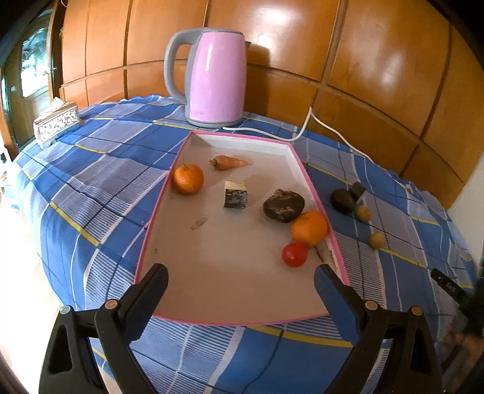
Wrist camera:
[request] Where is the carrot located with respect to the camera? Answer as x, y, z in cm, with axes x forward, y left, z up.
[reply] (27.1, 1.7, 7.1)
